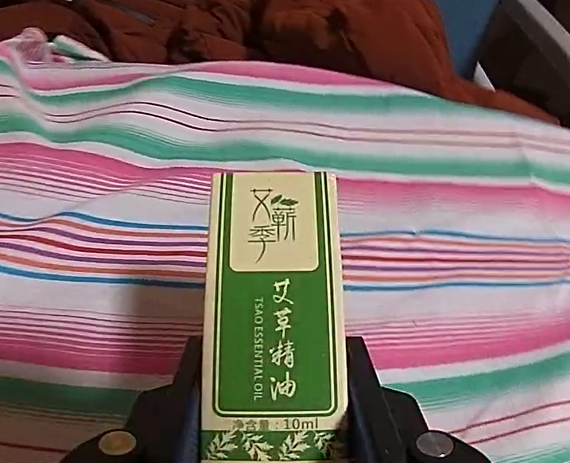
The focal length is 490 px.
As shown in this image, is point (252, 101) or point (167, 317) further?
point (252, 101)

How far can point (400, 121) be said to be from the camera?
0.924ft

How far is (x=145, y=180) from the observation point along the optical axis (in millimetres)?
220

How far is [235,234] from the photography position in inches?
4.26

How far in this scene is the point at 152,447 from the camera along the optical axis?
0.254ft

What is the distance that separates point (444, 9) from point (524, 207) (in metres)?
0.585

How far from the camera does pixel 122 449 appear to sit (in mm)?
75

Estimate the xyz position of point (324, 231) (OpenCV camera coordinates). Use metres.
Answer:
(0.009, 0.000, 0.108)

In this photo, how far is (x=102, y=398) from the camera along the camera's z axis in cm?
15.3

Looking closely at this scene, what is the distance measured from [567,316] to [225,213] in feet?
0.660

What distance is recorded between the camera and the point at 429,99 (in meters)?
0.291

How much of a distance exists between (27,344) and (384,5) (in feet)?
1.019

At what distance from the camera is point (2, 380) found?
5.74 inches

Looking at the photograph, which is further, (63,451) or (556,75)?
(556,75)

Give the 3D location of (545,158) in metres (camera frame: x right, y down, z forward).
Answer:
(0.174, -0.047, 0.291)

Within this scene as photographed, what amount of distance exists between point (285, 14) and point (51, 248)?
1.166 ft

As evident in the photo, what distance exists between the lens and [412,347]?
0.194 metres

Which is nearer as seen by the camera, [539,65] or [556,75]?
[556,75]

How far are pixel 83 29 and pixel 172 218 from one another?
1.186 feet

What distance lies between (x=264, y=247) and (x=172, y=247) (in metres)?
0.103

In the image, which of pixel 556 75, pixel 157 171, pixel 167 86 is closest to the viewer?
pixel 157 171

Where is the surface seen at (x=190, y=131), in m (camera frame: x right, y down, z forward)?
(-0.049, -0.051, 0.246)

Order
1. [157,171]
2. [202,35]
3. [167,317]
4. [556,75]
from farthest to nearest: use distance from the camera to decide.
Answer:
[556,75], [202,35], [157,171], [167,317]
